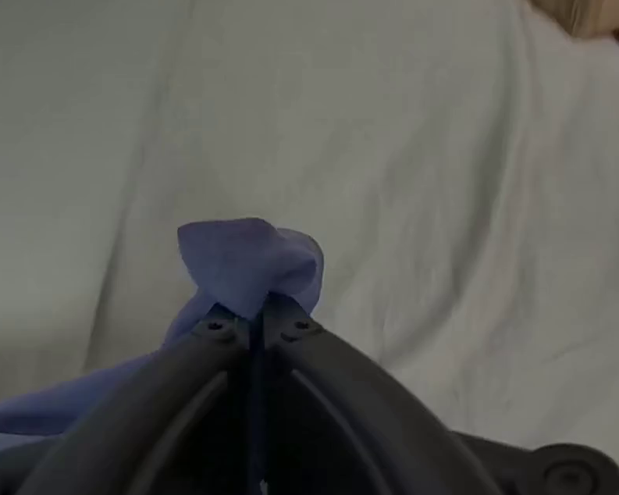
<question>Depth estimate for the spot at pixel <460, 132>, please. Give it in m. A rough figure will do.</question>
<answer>Maybe 0.30 metres.</answer>
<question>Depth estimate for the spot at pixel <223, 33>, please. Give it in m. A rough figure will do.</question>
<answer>Maybe 0.37 metres.</answer>
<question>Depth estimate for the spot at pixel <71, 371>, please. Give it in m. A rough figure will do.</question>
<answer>Maybe 0.25 metres.</answer>
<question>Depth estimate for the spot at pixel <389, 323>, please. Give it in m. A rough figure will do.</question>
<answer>Maybe 0.25 metres.</answer>
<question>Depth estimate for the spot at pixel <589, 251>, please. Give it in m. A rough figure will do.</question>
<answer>Maybe 0.25 metres.</answer>
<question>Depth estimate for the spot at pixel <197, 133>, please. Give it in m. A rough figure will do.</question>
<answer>Maybe 0.32 metres.</answer>
